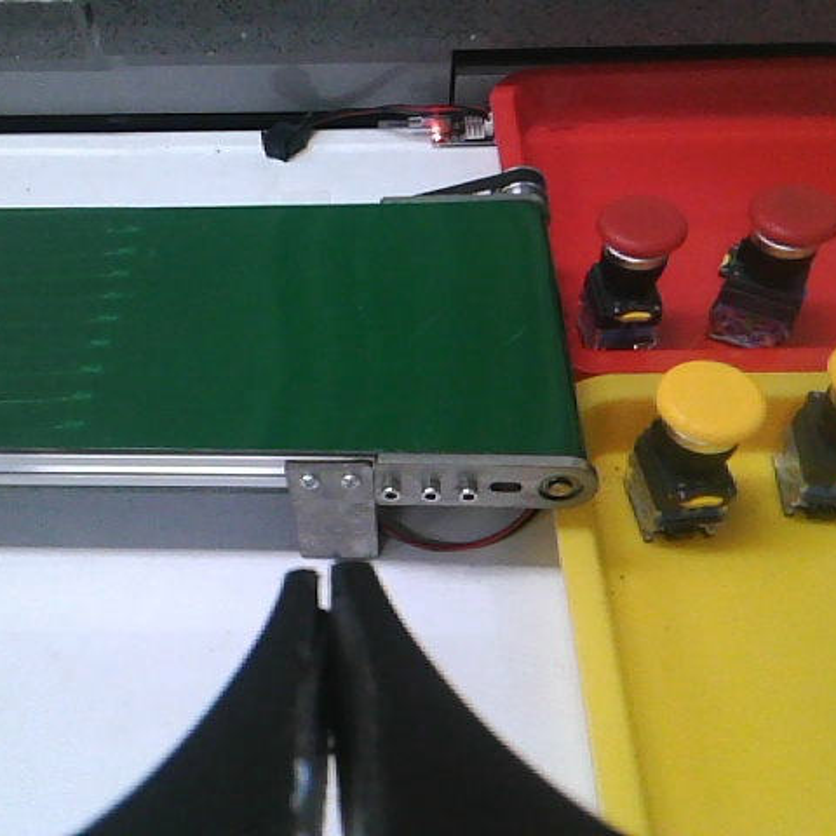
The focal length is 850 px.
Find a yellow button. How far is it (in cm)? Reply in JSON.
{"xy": [707, 401], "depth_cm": 30.7}
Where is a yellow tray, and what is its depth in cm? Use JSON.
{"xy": [732, 645], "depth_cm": 32.6}
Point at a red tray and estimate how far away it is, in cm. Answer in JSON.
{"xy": [701, 134], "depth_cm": 53.8}
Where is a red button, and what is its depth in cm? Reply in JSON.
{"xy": [638, 225], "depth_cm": 37.3}
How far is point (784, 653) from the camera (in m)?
0.32
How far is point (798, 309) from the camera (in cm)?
40.1
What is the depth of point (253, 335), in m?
0.36
